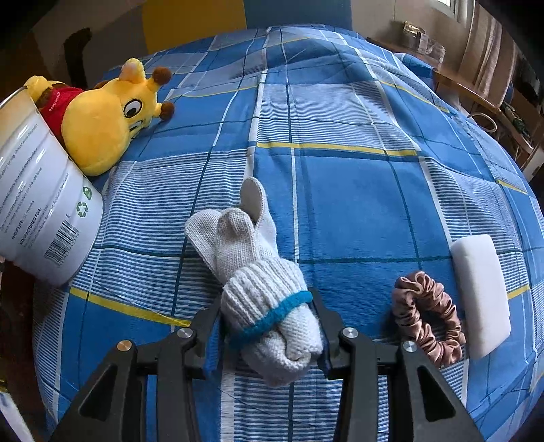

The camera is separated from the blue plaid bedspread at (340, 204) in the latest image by 0.148 m.
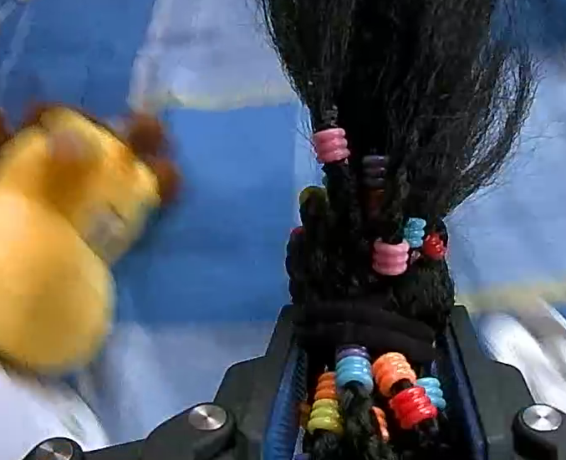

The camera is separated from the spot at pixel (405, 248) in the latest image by 0.100 m.
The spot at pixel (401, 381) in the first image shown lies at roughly 0.051 m from the camera.
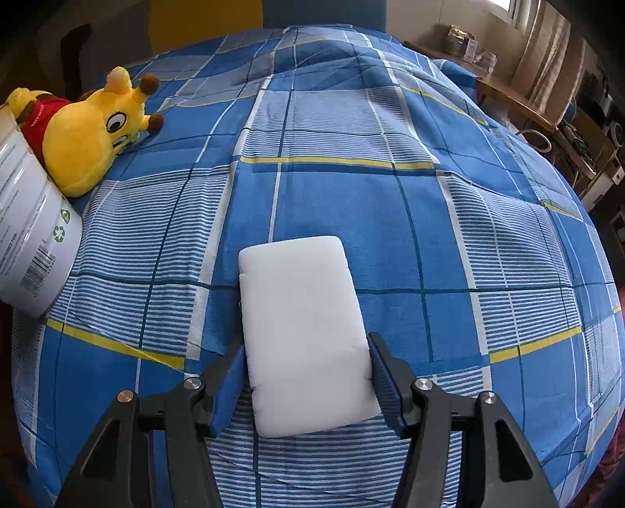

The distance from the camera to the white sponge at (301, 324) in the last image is 0.106 m.
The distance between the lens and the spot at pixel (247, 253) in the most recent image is 0.122 m.
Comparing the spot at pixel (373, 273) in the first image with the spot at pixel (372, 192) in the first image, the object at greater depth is the spot at pixel (372, 192) in the first image.
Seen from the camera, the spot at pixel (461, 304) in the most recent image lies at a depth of 0.128 m.
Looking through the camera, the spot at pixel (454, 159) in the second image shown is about 0.098 m away.
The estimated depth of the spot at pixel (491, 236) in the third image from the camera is 0.149 m.
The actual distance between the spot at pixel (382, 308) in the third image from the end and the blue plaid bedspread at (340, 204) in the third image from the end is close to 0.080 m.
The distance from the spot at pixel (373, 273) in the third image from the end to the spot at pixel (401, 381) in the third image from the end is 0.080 m.
